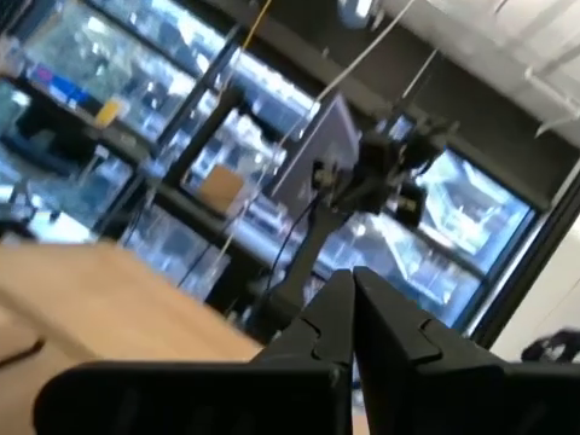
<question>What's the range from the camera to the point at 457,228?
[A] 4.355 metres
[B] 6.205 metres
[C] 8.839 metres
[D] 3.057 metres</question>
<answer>[D]</answer>
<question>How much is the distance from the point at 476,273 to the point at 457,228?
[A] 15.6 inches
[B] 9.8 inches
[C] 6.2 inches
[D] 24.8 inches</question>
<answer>[A]</answer>
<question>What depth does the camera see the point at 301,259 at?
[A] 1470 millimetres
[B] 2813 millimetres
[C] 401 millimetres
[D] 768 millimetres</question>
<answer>[D]</answer>
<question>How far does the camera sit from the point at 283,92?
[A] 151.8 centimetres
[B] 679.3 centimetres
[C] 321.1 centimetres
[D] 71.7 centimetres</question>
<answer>[C]</answer>
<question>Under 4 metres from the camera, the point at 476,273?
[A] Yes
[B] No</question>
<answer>[A]</answer>
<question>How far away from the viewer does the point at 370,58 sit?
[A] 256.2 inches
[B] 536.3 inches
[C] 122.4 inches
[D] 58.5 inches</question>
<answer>[C]</answer>
